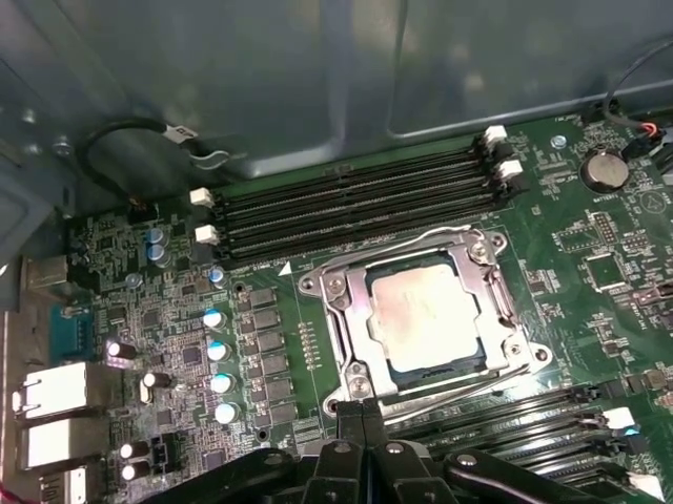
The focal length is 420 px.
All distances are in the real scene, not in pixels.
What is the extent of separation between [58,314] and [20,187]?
65 millimetres

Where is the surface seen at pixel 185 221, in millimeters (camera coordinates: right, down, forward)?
(-75, -18, 211)

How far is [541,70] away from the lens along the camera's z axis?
0.192 metres

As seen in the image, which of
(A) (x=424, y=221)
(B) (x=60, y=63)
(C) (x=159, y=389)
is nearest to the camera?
(B) (x=60, y=63)

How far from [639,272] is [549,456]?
9.8 cm

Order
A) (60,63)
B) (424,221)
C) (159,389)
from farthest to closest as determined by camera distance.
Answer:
1. (424,221)
2. (159,389)
3. (60,63)

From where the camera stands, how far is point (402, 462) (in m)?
0.104

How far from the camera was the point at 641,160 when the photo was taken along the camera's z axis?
21.7 centimetres

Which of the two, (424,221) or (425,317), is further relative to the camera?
(424,221)

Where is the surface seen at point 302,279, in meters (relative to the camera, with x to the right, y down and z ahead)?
(-0.015, 0.011, 0.197)

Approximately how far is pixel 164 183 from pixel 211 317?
0.073 metres

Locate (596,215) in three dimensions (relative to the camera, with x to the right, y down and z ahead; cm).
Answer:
(13.1, -2.0, 20.6)

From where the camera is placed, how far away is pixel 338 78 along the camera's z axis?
0.558ft

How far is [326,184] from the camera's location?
21.1 cm

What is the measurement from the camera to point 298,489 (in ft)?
0.331

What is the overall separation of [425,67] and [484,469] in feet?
0.493

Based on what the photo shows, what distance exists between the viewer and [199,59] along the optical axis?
14.8 centimetres

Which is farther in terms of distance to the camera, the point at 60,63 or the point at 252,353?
the point at 252,353

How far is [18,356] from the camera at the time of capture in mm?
160

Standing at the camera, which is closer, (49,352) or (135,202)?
(49,352)

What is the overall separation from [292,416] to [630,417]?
131mm

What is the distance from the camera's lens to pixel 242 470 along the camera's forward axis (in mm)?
102

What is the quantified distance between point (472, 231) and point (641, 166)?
101mm
